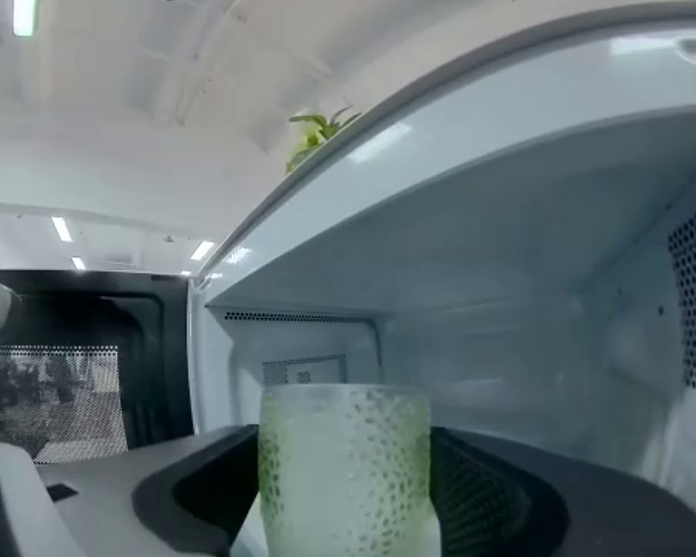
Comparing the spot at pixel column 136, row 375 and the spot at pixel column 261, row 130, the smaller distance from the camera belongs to the spot at pixel column 136, row 375.
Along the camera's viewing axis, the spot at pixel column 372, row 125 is 7.0 cm out.
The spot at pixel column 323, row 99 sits 233.1 cm from the camera.
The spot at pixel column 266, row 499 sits 5.7 cm from the camera.
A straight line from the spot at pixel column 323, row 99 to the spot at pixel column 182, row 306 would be 296.2 cm long.
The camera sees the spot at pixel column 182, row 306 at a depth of 17.7 cm.
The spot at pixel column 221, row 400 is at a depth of 17.4 cm.
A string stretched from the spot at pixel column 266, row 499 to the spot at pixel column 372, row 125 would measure 13.1 cm.
